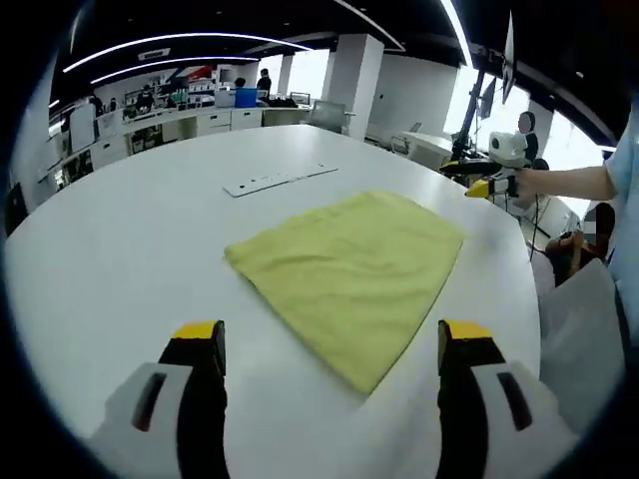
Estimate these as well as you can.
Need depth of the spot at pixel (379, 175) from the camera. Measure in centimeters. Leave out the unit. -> 56.2
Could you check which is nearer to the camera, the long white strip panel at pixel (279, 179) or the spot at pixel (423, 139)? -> long white strip panel at pixel (279, 179)
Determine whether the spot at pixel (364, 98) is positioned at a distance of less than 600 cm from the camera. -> Yes
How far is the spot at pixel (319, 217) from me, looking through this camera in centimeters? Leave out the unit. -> 32.6
